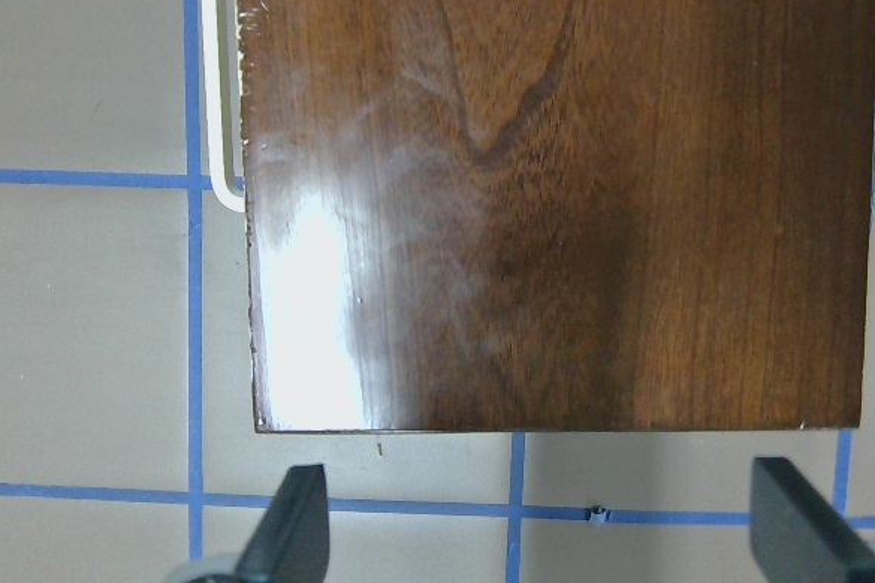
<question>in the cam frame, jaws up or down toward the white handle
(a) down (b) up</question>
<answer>b</answer>
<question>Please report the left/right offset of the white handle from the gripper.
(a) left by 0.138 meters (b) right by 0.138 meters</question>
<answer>a</answer>
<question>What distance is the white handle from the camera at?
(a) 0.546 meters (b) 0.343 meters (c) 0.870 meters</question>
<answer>b</answer>
